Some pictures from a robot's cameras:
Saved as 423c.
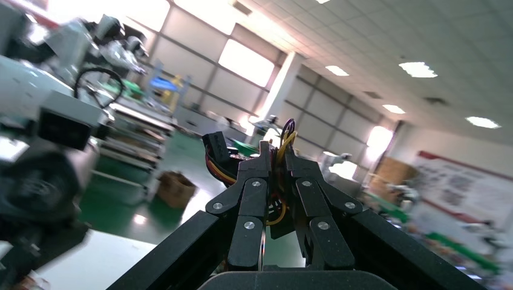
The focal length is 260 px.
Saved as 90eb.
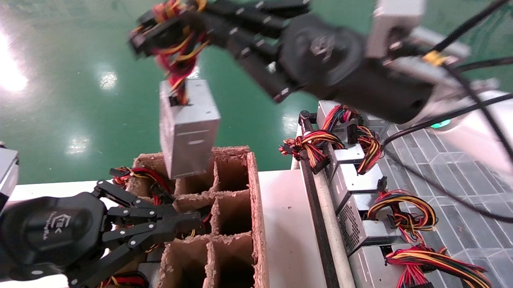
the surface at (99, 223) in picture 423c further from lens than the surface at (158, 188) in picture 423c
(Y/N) N
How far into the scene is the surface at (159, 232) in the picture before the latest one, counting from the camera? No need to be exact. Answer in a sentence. I'd estimate 2.4 meters.
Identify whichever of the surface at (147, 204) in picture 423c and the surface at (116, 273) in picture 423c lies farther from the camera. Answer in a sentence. That's the surface at (147, 204) in picture 423c.
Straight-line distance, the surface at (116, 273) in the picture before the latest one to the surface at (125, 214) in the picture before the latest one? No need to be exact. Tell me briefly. Estimated: 1.8 meters.
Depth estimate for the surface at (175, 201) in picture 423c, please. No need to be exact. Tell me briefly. 3.0 meters, roughly.
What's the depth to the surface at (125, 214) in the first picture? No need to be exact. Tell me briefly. Around 2.5 meters.
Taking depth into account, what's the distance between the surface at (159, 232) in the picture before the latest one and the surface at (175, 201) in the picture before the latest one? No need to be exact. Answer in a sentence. It's about 0.6 meters.
